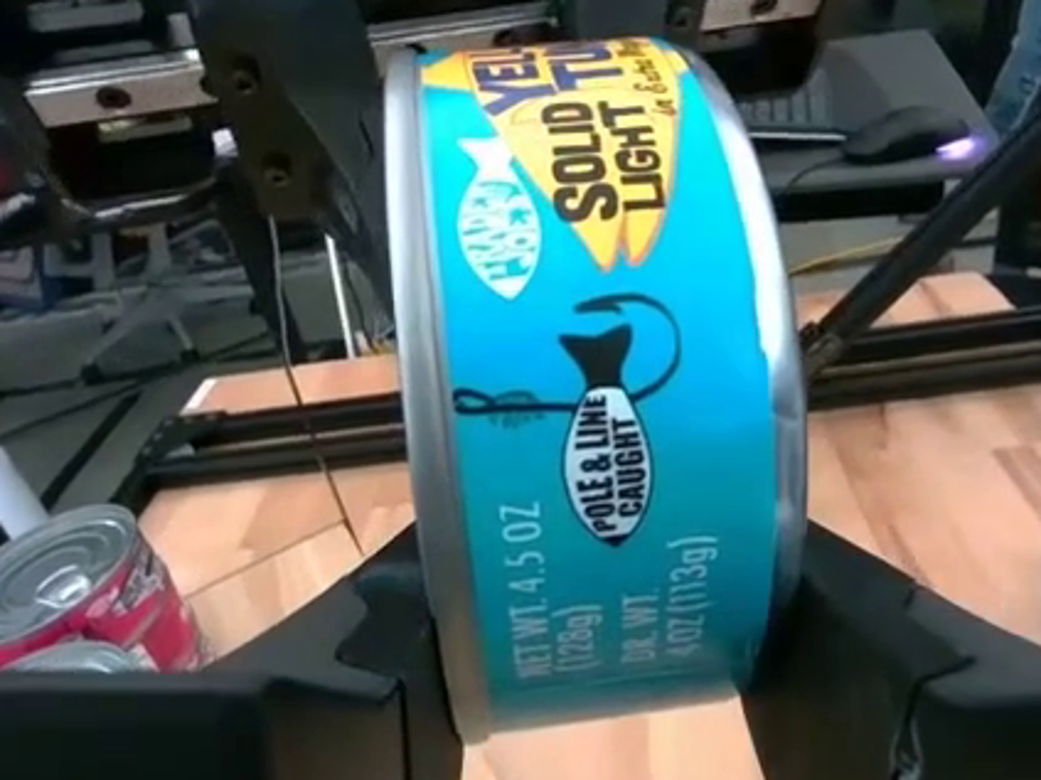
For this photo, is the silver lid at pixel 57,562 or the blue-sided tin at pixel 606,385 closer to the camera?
the blue-sided tin

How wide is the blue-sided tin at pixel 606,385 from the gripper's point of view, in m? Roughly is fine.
0.04 m

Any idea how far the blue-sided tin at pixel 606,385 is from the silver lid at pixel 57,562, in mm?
377 mm

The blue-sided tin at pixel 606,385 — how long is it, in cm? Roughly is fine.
7 cm

